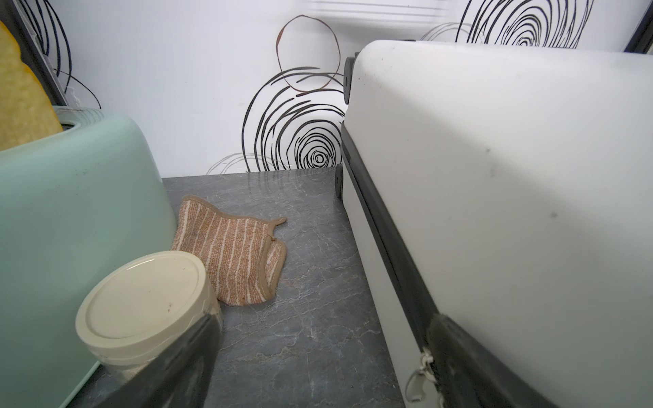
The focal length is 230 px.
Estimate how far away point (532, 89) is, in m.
0.083
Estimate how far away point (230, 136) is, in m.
0.460
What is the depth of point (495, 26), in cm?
45.9
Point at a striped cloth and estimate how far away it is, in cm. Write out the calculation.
Pixel: (236, 254)
Opposite edges: (173, 241), (282, 266)
Size in pixels = √((282 − 173)² + (266 − 241)²) = 112 px
Real size ≈ 12.5 cm
Distance from the camera = focal length × real size ÷ size in pixels = 230 × 12.5 ÷ 112 = 25.7 cm
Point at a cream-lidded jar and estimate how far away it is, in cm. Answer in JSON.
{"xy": [141, 300], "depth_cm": 16.7}
